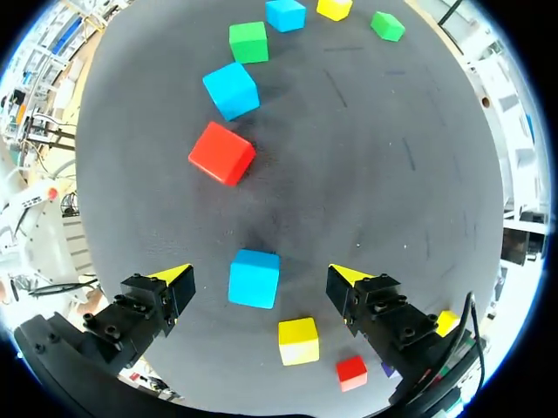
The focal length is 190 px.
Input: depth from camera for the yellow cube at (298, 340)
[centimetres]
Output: approximately 10.6 cm
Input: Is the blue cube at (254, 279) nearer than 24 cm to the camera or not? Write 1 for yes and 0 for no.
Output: 1
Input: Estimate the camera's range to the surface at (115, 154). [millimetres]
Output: approximately 142 mm
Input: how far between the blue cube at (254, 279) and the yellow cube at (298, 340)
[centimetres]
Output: approximately 6.4 cm
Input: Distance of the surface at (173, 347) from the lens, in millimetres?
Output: approximately 145 mm
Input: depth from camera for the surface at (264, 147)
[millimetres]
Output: approximately 132 mm
